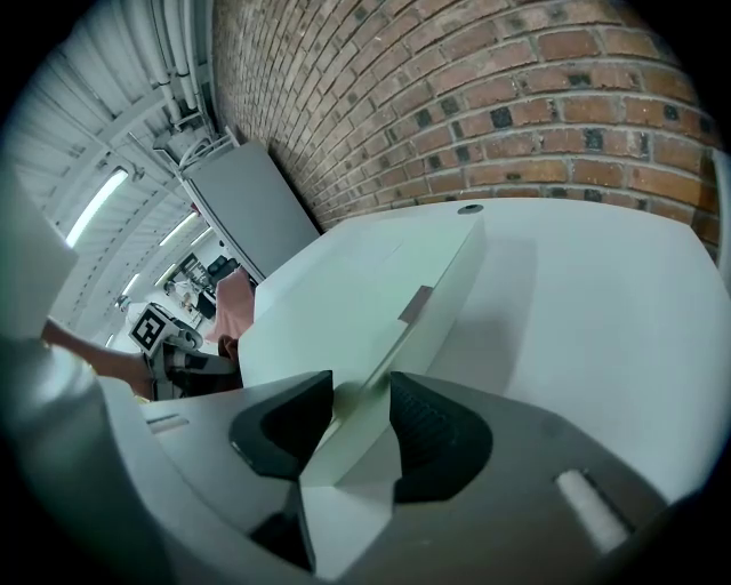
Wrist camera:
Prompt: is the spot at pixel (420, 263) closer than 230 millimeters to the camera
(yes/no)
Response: Yes.

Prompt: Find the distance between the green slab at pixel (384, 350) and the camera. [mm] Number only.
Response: 114

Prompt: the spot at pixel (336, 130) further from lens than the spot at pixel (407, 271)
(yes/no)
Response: Yes.

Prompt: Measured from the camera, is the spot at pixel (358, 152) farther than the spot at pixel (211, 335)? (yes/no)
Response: No.

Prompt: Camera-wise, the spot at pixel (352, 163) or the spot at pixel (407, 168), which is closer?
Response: spot at pixel (407, 168)

